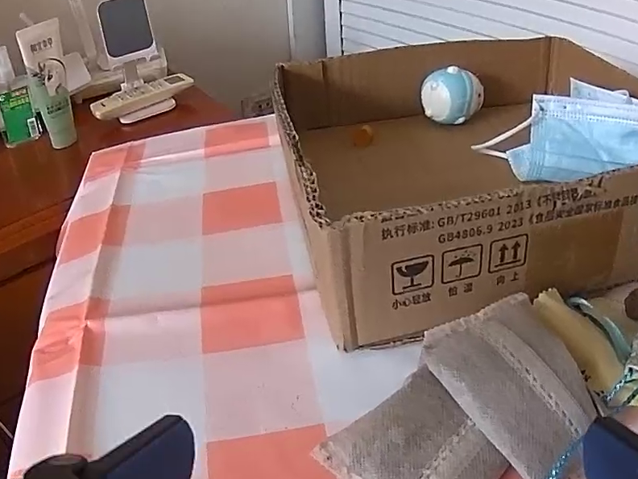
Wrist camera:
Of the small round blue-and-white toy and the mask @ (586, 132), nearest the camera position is the mask.
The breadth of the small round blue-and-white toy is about two inches.
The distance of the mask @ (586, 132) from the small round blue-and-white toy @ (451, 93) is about five inches.
